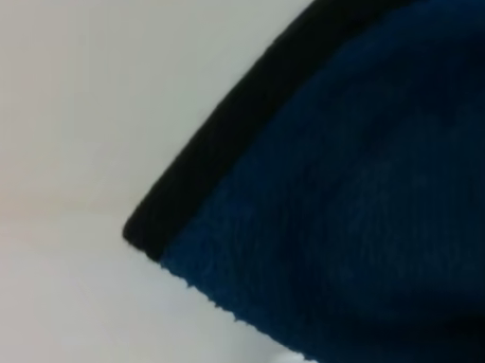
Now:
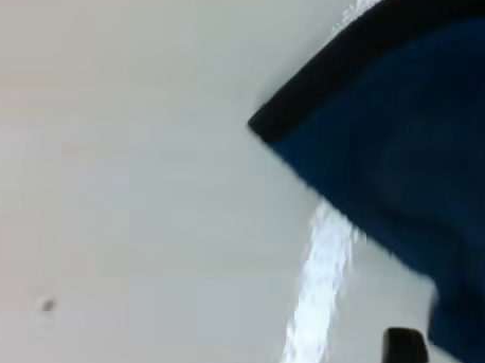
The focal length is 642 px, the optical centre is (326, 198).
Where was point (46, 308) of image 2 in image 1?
out of view
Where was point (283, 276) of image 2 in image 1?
out of view
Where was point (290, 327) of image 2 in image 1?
out of view
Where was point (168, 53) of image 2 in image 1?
out of view
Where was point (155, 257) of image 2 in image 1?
out of view
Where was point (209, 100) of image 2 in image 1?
out of view
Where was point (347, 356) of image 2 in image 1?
out of view
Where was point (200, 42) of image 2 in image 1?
out of view
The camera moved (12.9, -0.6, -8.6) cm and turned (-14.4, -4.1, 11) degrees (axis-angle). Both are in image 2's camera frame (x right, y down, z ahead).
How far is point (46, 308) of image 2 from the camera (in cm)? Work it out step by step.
Match in image 1: out of view, so can't triangulate
Depth by eye ≈ 24.5 cm
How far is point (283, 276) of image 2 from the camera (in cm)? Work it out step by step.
Match in image 1: out of view, so can't triangulate
Depth by eye ≈ 23.1 cm
